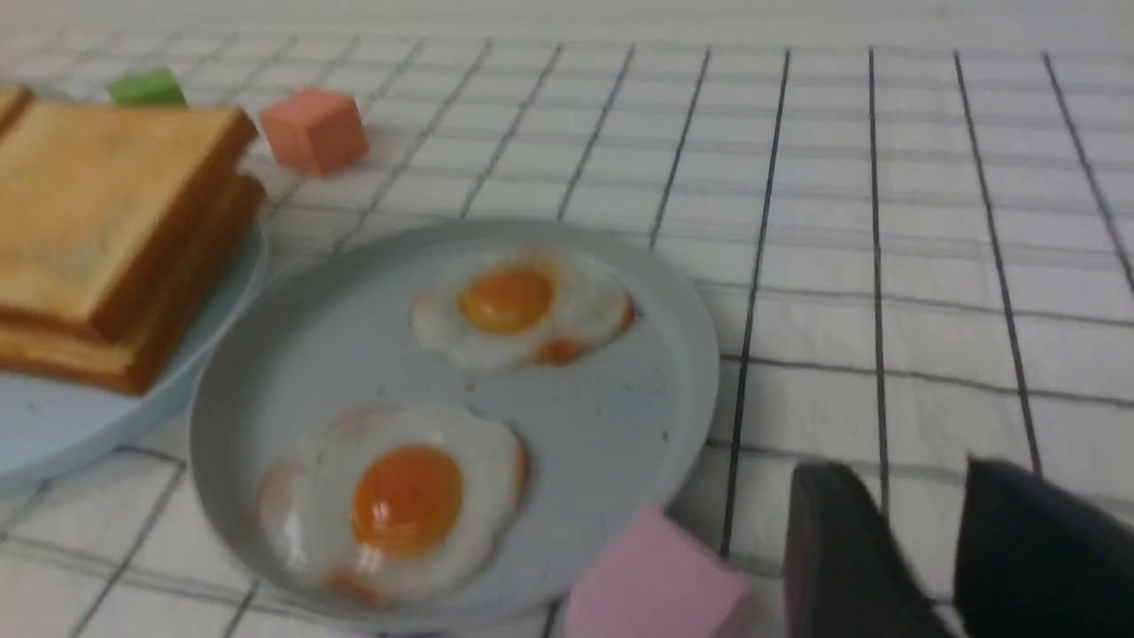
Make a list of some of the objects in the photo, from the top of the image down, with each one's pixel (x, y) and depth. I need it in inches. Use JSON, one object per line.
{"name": "green block", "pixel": [157, 86], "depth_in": 17.5}
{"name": "toasted bread slice", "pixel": [13, 99], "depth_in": 17.1}
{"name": "orange block", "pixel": [320, 133], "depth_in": 16.0}
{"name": "toasted bread slice", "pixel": [97, 203], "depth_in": 12.5}
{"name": "fried egg", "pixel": [494, 314], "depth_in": 12.4}
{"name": "toasted bread slice", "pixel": [131, 365], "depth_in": 11.8}
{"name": "light blue plate", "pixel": [48, 428], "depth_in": 11.8}
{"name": "gray plate", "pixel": [615, 432], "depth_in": 10.9}
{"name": "fried egg", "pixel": [372, 507], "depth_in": 9.9}
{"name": "pink block", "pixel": [656, 580], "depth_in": 7.9}

